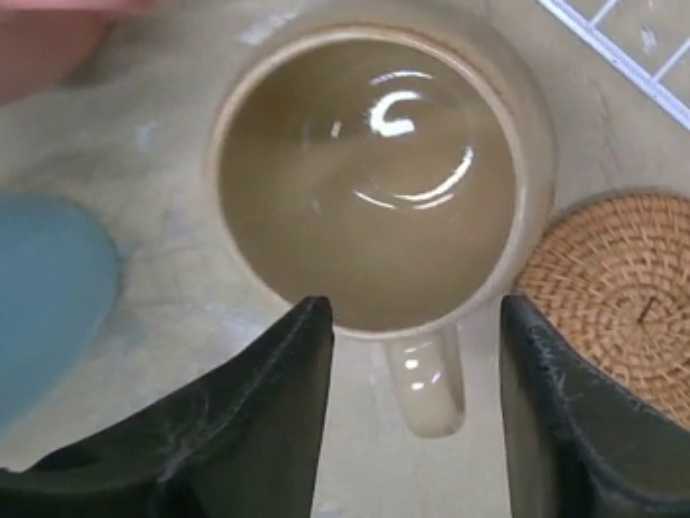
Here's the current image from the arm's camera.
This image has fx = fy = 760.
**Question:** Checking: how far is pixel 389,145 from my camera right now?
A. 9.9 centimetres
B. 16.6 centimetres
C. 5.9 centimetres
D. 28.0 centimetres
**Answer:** D.

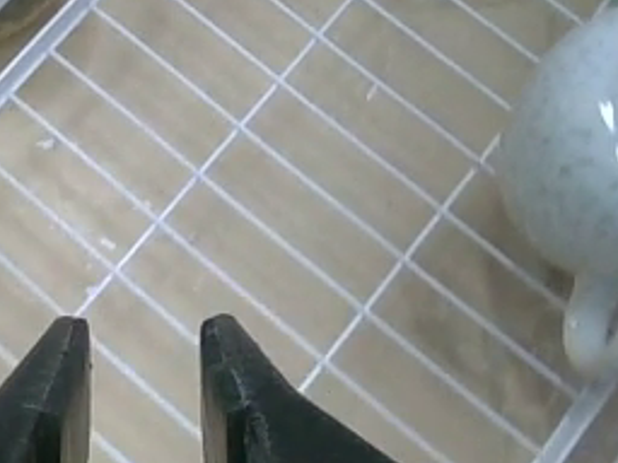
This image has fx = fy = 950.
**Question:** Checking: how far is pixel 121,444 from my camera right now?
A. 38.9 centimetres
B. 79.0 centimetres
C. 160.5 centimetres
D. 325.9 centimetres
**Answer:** A.

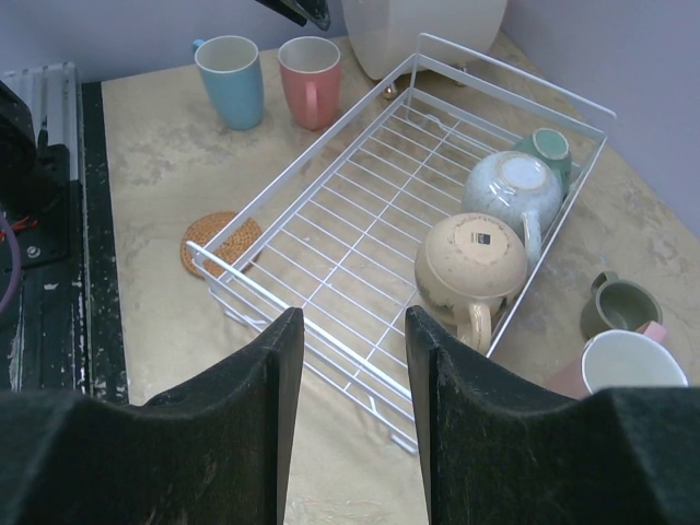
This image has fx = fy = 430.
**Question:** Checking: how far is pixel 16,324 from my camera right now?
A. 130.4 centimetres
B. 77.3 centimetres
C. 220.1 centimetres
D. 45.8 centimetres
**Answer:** D.

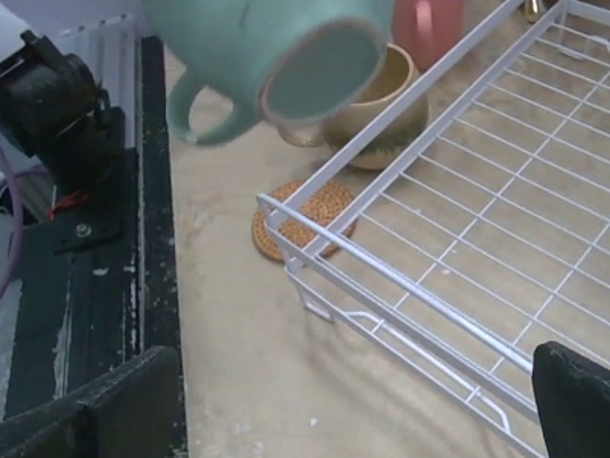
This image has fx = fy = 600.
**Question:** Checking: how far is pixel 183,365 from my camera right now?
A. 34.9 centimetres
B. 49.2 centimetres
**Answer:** B.

